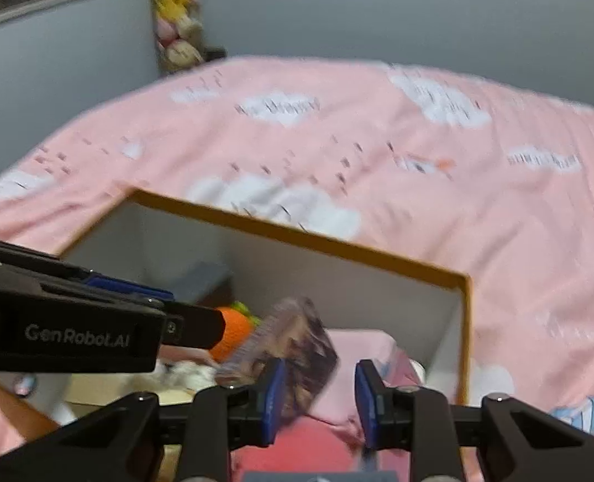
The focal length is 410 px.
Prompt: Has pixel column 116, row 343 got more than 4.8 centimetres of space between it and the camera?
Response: Yes.

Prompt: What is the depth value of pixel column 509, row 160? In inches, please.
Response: 26.1 inches.

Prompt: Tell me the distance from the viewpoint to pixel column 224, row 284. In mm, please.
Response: 325 millimetres.

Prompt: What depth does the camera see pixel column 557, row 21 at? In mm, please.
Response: 1463 millimetres.

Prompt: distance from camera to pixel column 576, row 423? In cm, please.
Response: 21.5 centimetres.

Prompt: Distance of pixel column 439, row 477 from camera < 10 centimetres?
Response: Yes.

